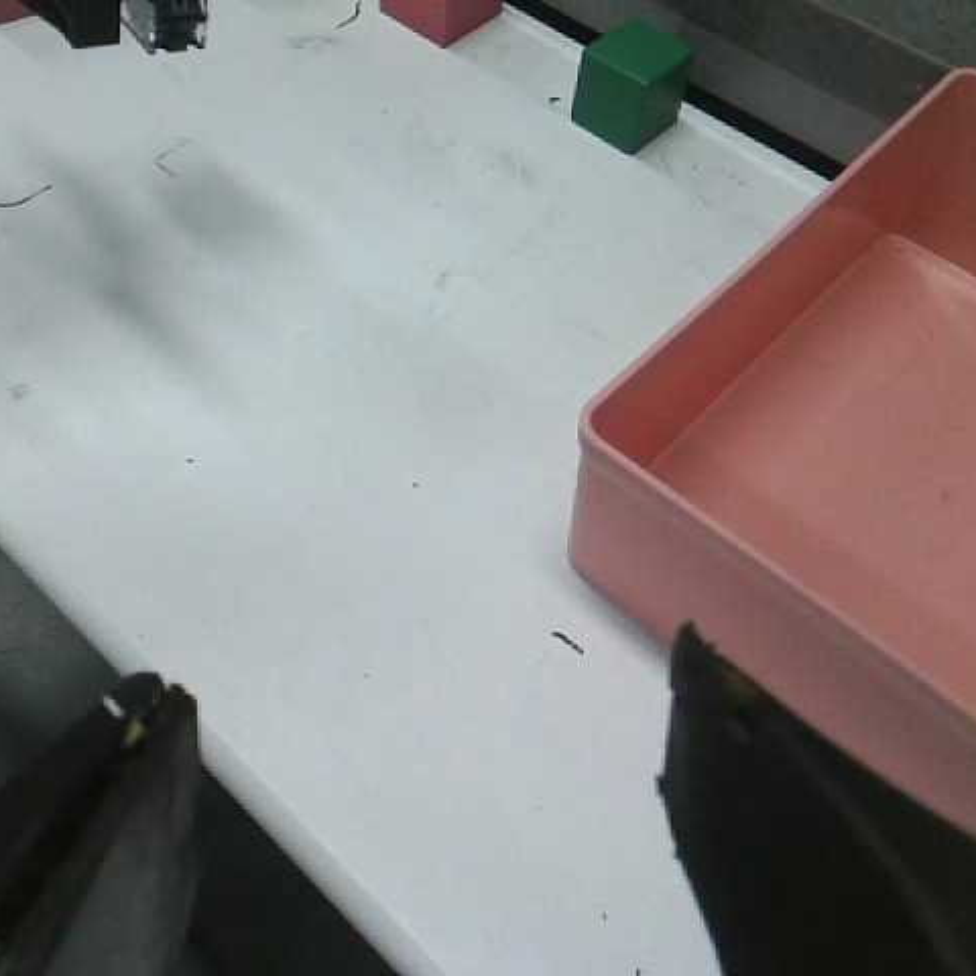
In the photo, does the pink bin seen at (822, 476) appear to the left of the hand? Return JSON. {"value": false}
How far away from the viewer does the pink bin seen at (822, 476) sit? (Unit: millimetres) Return JSON. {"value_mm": 476}
